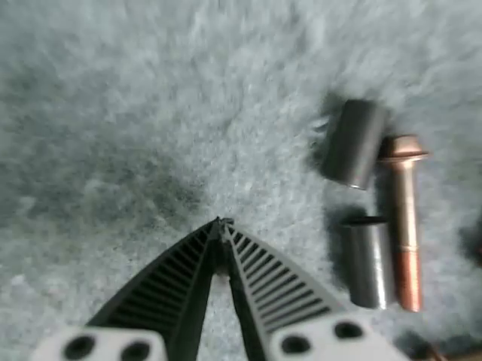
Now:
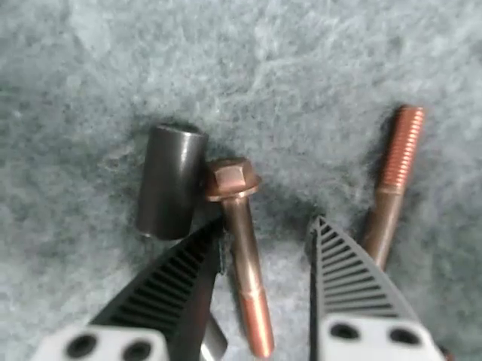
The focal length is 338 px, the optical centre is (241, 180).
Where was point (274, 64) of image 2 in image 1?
[440, 67]
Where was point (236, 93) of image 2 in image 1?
[410, 86]
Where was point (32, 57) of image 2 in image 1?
[262, 48]
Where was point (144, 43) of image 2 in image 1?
[346, 45]
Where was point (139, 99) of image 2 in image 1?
[336, 85]
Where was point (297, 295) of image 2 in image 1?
[443, 258]
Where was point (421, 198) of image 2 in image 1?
out of view
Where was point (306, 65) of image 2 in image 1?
[464, 71]
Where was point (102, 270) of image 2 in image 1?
[286, 218]
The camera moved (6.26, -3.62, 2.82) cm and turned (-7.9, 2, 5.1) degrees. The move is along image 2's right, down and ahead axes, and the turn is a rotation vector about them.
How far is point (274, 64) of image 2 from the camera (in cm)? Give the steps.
Same point in image 1: (440, 67)
Lens distortion: small
With the camera's turn undone = (440, 67) rotated by (7.9, -2, -5.1) degrees = (423, -3)
Parallax in x = 423 - 274 = 149 px
Pixels from centre = 423 - 241 = 182 px
Depth = (focal length * move right - pixels from centre * move ahead) / parallax = (338 * 6.26 - 182 * 2.82) / 149 = (2115.88 - 513.24) / 149 = 1602.64 / 149 = 10.8 cm
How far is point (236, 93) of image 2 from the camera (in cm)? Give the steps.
Same point in image 1: (410, 86)
Lens distortion: small
With the camera's turn undone = (410, 86) rotated by (7.9, -2, -5.1) degrees = (393, 21)
Parallax in x = 393 - 236 = 157 px
Pixels from centre = 393 - 241 = 152 px
Depth = (focal length * move right - pixels from centre * move ahead) / parallax = (338 * 6.26 - 152 * 2.82) / 157 = (2115.88 - 428.64) / 157 = 1687.24 / 157 = 10.7 cm
